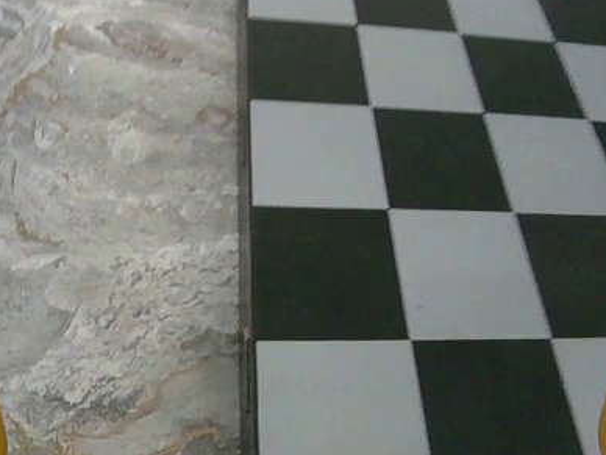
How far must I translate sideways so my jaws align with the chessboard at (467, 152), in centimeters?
Right by 5.4 centimeters
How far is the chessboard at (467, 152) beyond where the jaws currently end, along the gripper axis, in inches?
4.5 inches
